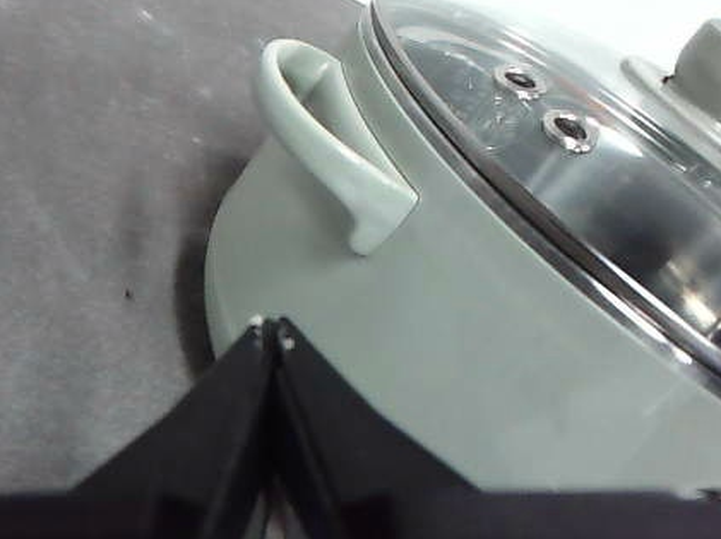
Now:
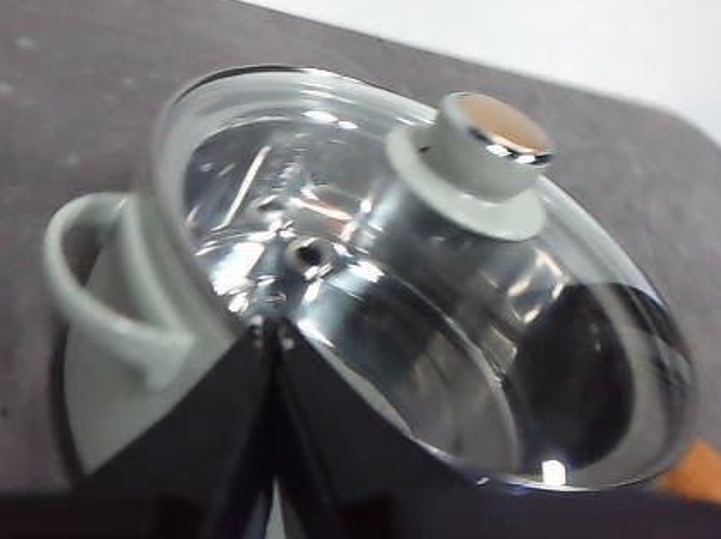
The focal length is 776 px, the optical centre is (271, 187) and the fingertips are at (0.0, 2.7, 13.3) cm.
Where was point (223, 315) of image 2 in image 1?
[465, 169]
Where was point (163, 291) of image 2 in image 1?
[382, 141]
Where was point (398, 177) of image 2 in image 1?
[647, 90]
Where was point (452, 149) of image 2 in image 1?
[718, 69]
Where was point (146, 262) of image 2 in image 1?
[358, 112]
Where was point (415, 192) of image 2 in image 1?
[665, 110]
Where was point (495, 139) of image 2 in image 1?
out of view
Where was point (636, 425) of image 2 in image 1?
out of view
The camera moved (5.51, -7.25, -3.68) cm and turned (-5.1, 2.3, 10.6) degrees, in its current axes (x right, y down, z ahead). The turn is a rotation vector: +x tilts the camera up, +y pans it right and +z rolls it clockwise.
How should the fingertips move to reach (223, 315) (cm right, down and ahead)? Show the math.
Same point in image 1: (465, 169)
Lens distortion: small
Corrected for the turn = (465, 169) rotated by (5.1, -2.3, -10.6) degrees = (421, 68)
Shift in y = 68 - 315 = -247 px
Pixels from centre = 68 - 187 = -119 px
Depth = (focal length * move down - pixels from centre * move ahead) / shift = (776 * (-7.25) - (-119) * (-3.68)) / (-247) = (-5626 - 437.92) / (-247) = -6063.92 / (-247) = 24.6 cm
Right of the camera = (x - centre x) * depth / focal length = (223 - 271) * 24.6 / 776 = -1.5 cm
Down from the camera = (y - centre y) * depth / focal length = (315 - 187) * 24.6 / 776 = 4.1 cm
Offset = (right, down, depth) - fingertips = (-1.5, 4.1, 24.6) - (0.0, 2.7, 13.3) = (-1.5, 1.4, 11.3) cm
Between the fingers? no
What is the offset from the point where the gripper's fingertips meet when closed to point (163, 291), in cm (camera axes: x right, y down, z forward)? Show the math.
Same point in image 1: (382, 141)
Lens distortion: small
Corrected for the turn = (382, 141) rotated by (5.1, -2.3, -10.6) degrees = (335, 55)
Shift in y = 55 - 291 = -236 px
Pixels from centre = 55 - 187 = -132 px
Depth = (focal length * move down - pixels from centre * move ahead) / shift = (776 * (-7.25) - (-132) * (-3.68)) / (-236) = (-5626 - 485.76) / (-236) = -6111.76 / (-236) = 25.9 cm
Right of the camera = (x - centre x) * depth / focal length = (163 - 271) * 25.9 / 776 = -3.6 cm
Down from the camera = (y - centre y) * depth / focal length = (291 - 187) * 25.9 / 776 = 3.5 cm
Offset = (right, down, depth) - fingertips = (-3.6, 3.5, 25.9) - (0.0, 2.7, 13.3) = (-3.6, 0.8, 12.6) cm
Between the fingers? no
